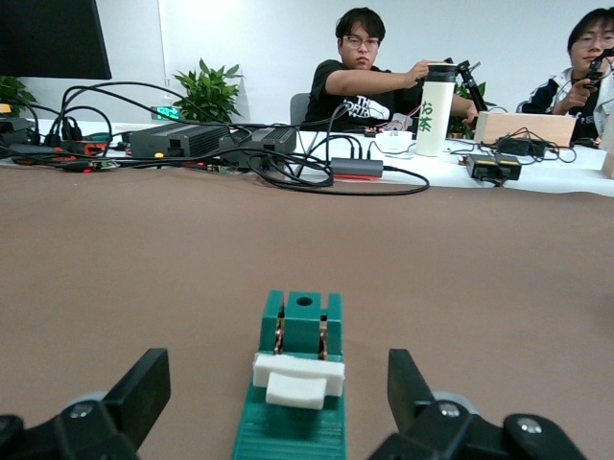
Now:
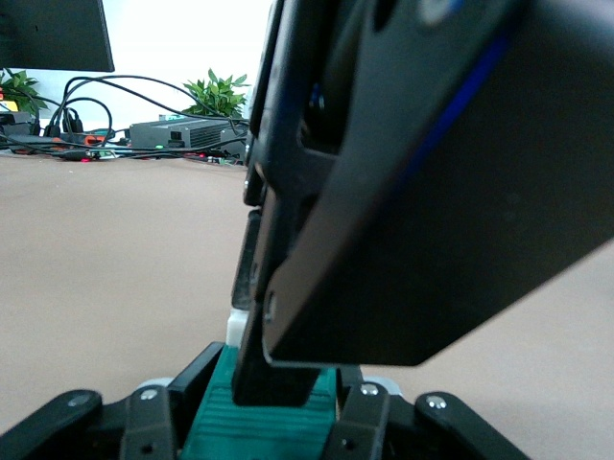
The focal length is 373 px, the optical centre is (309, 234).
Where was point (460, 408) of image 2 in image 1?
on the gripper
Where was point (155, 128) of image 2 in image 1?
[155, 136]
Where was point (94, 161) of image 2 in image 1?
[96, 171]
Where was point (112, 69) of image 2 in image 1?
[109, 77]
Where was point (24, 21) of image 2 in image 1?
[20, 30]
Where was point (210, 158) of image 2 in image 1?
[210, 166]
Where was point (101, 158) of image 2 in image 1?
[102, 168]
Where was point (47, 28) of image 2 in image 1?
[43, 36]
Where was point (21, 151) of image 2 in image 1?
[23, 161]
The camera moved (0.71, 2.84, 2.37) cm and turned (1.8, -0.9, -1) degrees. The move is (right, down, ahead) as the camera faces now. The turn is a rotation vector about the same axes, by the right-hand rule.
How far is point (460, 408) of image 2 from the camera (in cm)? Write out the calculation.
In image 1: it moves with the camera, so can't triangulate
Depth: about 10.5 cm
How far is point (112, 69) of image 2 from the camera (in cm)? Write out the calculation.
In image 1: (109, 77)
Lens distortion: small
Corrected for the turn = (109, 77) rotated by (-1.8, 0.9, 1) degrees = (122, 88)
Parallax in y = 88 - 69 = 19 px
Pixels from centre = 88 - 234 = -146 px
Depth = (focal length * move down - pixels from centre * move ahead) / parallax = (373 * 2.84 - (-146) * 2.37) / 19 = (1059.32 - (-346.02)) / 19 = 1405.34 / 19 = 74.0 cm
